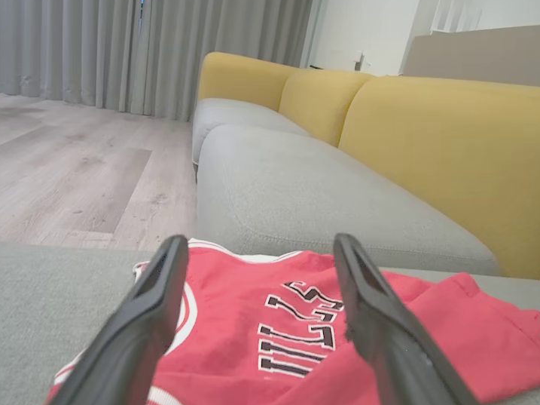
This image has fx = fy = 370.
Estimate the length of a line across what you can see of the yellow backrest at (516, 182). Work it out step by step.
Real size: about 40.1 cm
Opposite edges: (500, 264), (535, 88)
Size in pixels = sqrt((535 - 500)^2 + (264 - 88)^2) = 179 px
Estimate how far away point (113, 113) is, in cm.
314.0
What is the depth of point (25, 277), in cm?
32.0
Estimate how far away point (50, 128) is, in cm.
229.4
